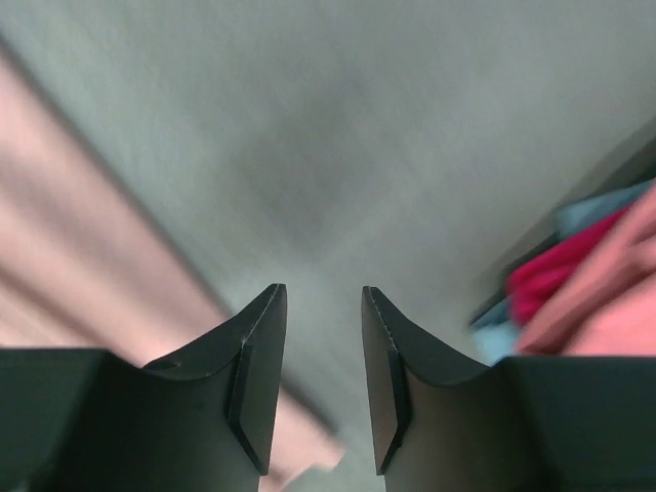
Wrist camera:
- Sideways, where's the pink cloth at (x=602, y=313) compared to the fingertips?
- 13.5cm to the right
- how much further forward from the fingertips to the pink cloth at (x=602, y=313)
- about 1.7cm
